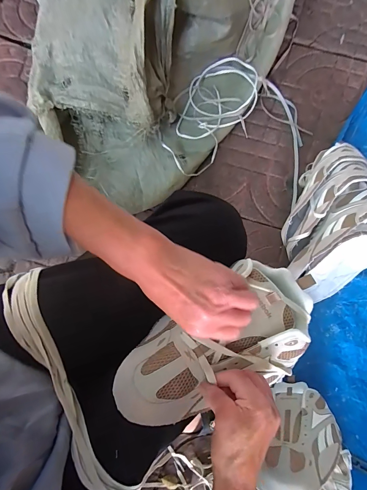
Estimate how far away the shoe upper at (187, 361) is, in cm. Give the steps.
Opposite edges: (127, 420), (302, 290)
True size ≈ 24.7 cm
Size in pixels = √((302 - 127)² + (420 - 290)²) = 218 px
Focal length ≈ 290 px
Depth = focal length · true size / size in pixels = 290 · 24.7 / 218 = 32.9 cm
